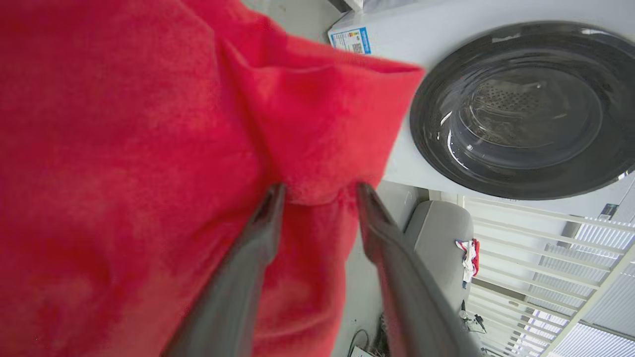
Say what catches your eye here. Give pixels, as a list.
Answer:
- grey seat (441, 232)
- dark round door (521, 109)
- red garment (124, 148)

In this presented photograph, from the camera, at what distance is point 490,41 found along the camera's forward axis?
43.3 cm

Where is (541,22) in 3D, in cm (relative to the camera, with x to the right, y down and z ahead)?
(38.8, -26.7, 39.2)

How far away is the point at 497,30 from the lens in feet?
1.40

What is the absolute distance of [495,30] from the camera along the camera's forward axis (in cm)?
42.8

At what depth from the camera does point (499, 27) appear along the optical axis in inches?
16.68

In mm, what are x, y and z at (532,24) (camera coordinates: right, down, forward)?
(377, -267, 399)

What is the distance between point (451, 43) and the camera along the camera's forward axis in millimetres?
453

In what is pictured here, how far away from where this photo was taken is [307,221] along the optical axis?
5.17 inches

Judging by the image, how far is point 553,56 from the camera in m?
0.40

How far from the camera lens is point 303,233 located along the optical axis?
13.1 cm

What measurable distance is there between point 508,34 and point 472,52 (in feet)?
0.21
